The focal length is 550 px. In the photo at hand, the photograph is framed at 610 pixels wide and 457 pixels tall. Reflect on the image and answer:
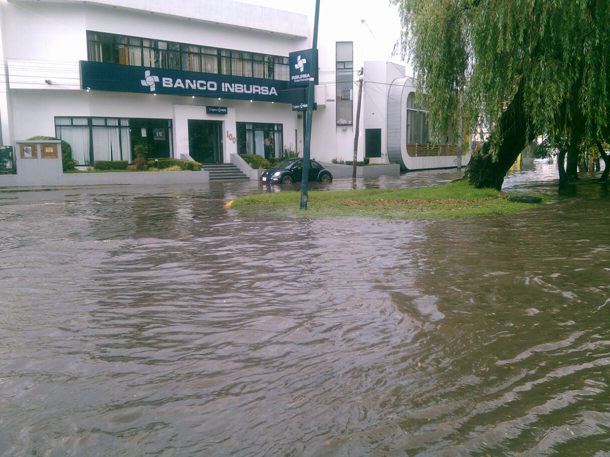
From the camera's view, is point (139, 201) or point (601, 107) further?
point (139, 201)

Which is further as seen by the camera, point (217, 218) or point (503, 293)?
point (217, 218)

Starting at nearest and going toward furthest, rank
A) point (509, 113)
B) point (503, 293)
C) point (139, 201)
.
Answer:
point (503, 293)
point (509, 113)
point (139, 201)

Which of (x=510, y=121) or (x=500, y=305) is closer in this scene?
(x=500, y=305)

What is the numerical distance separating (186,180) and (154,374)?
2857cm

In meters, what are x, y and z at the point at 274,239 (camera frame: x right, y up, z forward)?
(-0.67, -0.25, 11.97)

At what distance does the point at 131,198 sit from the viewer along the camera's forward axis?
2281 cm

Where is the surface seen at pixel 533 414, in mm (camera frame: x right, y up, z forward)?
(1739, -1414, 4188)

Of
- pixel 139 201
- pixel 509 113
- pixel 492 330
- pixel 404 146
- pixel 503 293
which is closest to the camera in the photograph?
pixel 492 330

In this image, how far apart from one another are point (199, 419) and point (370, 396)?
4.52 ft

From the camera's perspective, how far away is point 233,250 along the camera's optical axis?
1084cm

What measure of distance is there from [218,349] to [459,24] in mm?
15170

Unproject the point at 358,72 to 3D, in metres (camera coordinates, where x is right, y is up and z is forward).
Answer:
(3.80, 11.08, 39.13)

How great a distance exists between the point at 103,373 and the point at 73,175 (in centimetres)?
2769

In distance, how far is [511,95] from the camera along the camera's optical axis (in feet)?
54.0

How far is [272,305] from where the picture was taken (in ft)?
23.2

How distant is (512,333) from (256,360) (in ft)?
9.02

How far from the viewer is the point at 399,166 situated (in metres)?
44.7

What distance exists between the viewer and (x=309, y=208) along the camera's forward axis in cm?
1747

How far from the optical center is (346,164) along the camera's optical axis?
42.6 meters

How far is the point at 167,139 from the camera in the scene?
36418mm

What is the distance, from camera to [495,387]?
4646 millimetres

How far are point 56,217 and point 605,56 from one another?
16.0 m
